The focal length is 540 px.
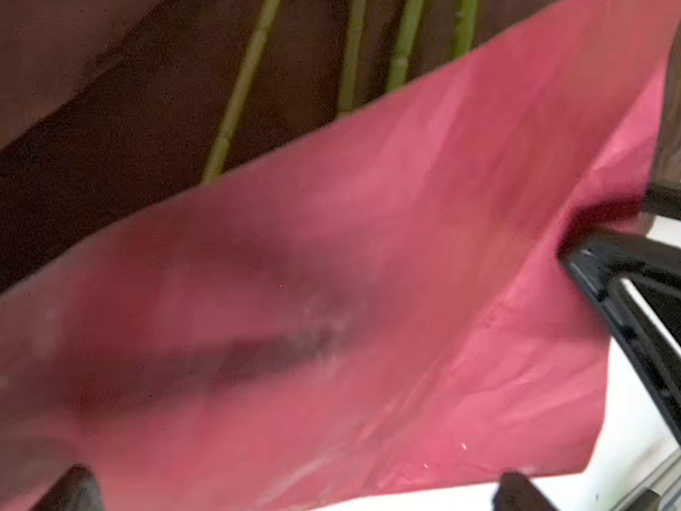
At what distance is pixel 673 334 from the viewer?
0.198 meters

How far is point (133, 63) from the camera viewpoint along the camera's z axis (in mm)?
107

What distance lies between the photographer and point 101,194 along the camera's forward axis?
0.363 feet

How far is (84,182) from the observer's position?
10.7cm

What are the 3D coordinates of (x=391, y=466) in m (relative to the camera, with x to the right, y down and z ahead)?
(0.018, 0.072, 0.208)

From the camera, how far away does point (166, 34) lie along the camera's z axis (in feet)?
0.360

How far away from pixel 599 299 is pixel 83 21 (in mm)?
172

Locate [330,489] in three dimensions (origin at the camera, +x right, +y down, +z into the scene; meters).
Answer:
(-0.005, 0.074, 0.191)

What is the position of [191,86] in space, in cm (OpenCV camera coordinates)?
(-3.5, -3.7, 11.7)

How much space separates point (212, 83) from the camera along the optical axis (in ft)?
0.395

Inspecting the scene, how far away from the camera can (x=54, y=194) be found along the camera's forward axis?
10.4 centimetres

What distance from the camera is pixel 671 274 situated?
0.173 m

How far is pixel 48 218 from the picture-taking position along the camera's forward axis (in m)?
0.105
